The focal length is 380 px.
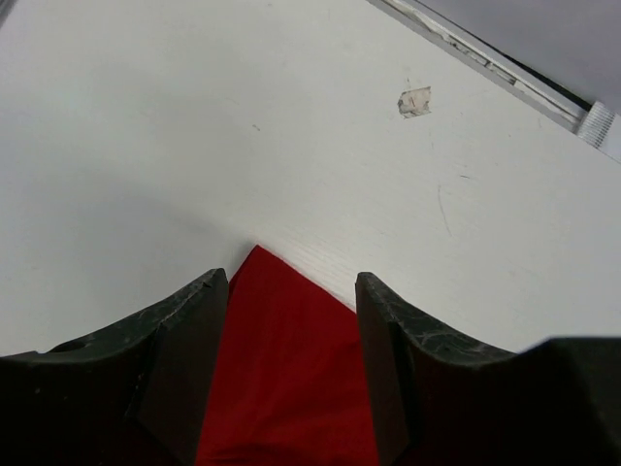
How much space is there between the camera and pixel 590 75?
0.314 m

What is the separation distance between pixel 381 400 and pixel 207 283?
0.064 m

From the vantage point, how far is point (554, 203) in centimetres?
31.3

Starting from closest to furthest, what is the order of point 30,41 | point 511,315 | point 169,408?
point 169,408 → point 30,41 → point 511,315

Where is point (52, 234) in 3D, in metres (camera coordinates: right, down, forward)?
(-0.162, -0.001, 0.243)

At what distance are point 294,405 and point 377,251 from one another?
0.124 metres

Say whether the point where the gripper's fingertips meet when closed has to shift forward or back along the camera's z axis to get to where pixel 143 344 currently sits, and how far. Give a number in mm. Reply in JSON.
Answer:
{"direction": "back", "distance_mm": 71}

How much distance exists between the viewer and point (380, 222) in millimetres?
284

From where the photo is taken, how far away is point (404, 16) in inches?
12.15

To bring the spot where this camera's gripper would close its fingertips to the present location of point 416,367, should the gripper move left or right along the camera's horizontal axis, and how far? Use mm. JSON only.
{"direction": "right", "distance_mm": 26}

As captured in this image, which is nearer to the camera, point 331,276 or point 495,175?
point 331,276

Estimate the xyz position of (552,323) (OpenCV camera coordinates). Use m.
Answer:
(0.205, 0.072, 0.310)

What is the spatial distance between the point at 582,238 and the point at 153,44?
1.207ft

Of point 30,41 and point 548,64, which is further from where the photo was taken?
point 548,64

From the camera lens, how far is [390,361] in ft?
0.292

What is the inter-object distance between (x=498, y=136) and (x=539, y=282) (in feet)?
0.406

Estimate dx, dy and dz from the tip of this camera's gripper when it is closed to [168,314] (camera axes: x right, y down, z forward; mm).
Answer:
(-30, 3, -51)

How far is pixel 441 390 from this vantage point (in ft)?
0.187

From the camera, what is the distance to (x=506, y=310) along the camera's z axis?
0.302 metres

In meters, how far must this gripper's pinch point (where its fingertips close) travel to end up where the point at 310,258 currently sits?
0.124

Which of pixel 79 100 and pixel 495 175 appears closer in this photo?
pixel 79 100

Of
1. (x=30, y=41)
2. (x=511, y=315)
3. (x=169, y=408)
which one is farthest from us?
(x=511, y=315)

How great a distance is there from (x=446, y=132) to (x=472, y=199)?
2.21 inches

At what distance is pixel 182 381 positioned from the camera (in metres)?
0.100

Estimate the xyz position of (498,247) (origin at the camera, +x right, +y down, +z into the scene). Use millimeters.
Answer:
(156, 8, 302)

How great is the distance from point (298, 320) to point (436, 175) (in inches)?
6.01

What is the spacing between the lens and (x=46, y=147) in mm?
244
